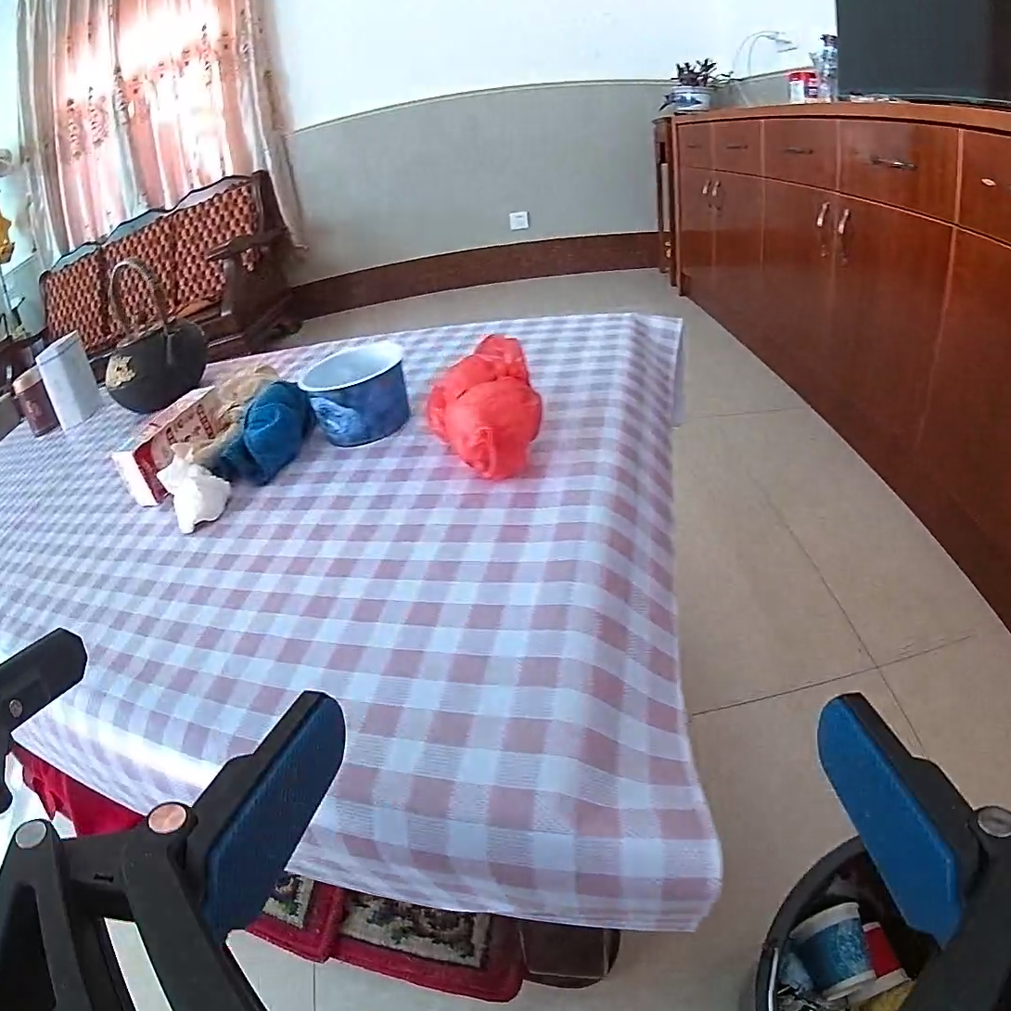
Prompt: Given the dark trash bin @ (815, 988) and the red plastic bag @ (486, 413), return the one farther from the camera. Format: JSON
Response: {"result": "dark trash bin"}

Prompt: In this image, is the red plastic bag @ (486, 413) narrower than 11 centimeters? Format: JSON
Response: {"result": true}

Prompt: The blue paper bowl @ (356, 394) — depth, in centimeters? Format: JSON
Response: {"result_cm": 35.7}

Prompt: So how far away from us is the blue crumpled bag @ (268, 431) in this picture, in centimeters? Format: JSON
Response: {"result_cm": 35.6}

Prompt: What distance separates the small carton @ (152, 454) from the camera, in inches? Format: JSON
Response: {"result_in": 13.9}

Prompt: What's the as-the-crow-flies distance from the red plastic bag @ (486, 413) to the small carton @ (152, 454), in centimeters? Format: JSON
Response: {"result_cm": 28.9}

